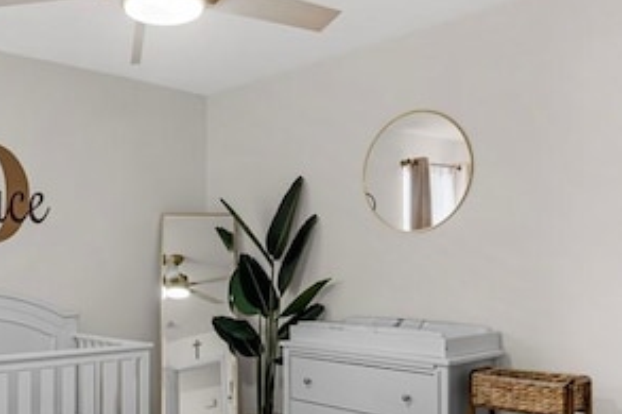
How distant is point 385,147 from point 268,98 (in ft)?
3.00

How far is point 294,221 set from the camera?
4.03 m

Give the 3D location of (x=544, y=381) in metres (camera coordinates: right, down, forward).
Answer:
(0.87, 0.67, 2.81)

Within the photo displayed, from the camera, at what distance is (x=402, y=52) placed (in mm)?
3645

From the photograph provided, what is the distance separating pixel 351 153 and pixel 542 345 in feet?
4.42

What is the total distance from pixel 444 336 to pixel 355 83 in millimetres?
1500

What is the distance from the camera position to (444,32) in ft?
11.5

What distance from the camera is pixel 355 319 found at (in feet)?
12.1

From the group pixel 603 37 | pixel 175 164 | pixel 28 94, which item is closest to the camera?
pixel 603 37

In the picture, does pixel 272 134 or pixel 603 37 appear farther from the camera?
pixel 272 134

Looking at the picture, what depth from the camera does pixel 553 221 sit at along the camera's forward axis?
312cm

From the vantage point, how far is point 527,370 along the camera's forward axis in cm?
311

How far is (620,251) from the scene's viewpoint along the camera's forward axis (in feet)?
9.66

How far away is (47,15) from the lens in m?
3.06

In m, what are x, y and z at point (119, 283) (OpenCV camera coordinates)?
(-1.14, 0.45, 3.97)

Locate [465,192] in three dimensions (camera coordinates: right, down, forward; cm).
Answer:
(68, -6, 340)

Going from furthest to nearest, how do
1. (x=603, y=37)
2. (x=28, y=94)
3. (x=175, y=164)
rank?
(x=175, y=164), (x=28, y=94), (x=603, y=37)

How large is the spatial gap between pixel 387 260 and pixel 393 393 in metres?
0.85

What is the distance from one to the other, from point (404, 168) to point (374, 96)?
42 cm

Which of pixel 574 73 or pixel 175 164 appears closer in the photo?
pixel 574 73

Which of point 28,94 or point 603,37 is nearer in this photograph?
point 603,37

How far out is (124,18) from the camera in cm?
315

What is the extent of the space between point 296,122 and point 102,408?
6.43 ft
